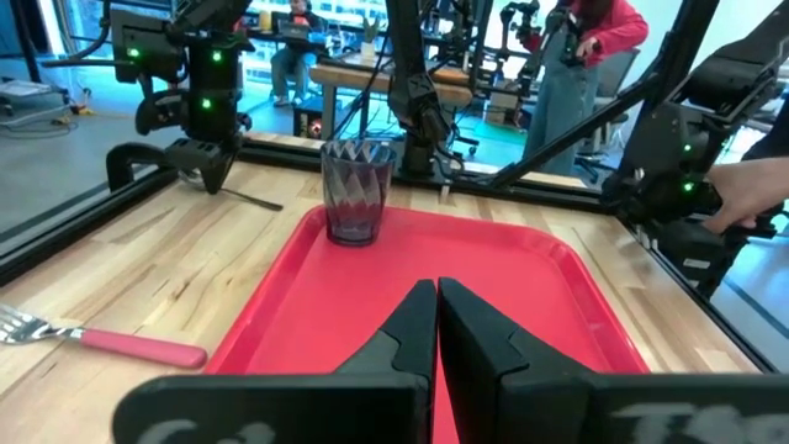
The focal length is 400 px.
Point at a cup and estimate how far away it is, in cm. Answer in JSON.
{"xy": [371, 164], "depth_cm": 44.6}
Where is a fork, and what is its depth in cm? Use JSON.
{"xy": [26, 328], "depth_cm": 31.6}
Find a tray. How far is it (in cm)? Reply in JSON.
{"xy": [329, 291], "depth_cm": 41.3}
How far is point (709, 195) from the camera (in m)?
0.460
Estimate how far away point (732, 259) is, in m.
0.718
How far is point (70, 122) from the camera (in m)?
3.121
